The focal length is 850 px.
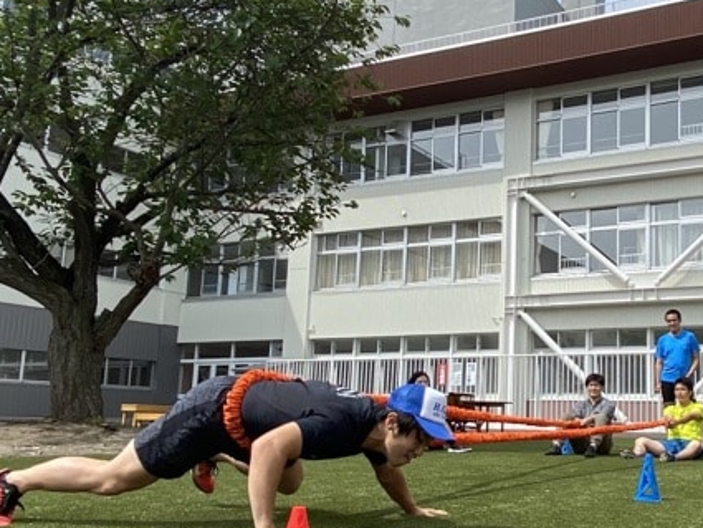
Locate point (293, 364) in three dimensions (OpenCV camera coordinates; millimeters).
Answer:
(-1311, 2686, 23325)

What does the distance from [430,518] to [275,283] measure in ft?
77.1

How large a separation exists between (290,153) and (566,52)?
1049 centimetres

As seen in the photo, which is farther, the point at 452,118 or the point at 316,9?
the point at 452,118

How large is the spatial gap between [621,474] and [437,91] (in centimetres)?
1827

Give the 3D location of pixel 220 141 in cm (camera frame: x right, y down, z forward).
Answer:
(-182, -184, 1393)

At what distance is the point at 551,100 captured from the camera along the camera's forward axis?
76.7 ft

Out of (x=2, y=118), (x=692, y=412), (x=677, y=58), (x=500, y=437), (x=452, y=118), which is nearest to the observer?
(x=500, y=437)

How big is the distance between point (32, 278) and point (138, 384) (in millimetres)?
17729

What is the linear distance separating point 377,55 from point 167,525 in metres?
10.8

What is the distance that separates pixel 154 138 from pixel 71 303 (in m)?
2.88

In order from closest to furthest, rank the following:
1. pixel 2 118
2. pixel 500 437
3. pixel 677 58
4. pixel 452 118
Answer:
1. pixel 500 437
2. pixel 2 118
3. pixel 677 58
4. pixel 452 118

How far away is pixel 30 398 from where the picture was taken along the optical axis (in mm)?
29052

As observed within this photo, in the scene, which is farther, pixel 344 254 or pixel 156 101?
pixel 344 254

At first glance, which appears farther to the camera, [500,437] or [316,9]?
[316,9]

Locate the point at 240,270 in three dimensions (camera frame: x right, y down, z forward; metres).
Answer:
(-3.28, 0.26, 29.45)

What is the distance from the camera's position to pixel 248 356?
28934 millimetres

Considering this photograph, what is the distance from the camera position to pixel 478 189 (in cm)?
2406

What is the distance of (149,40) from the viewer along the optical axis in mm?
13405

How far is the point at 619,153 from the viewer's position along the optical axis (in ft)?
70.8

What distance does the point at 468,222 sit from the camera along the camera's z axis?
2420 cm

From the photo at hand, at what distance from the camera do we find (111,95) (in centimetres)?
1424

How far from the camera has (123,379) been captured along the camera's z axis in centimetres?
3137
